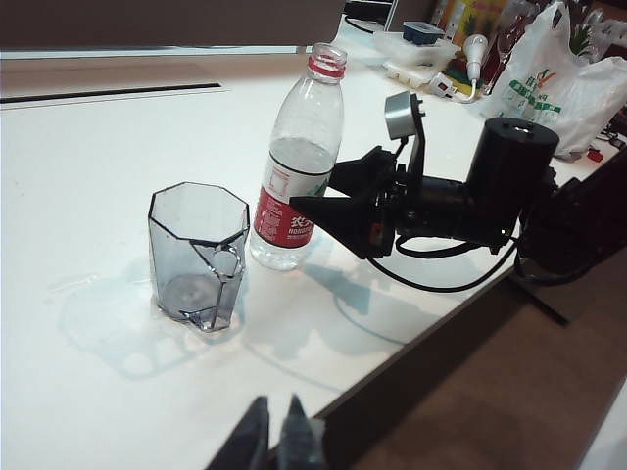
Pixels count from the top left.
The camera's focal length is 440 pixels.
the bottle @ (x=306, y=139) distance along gripper axis: 31.6 centimetres
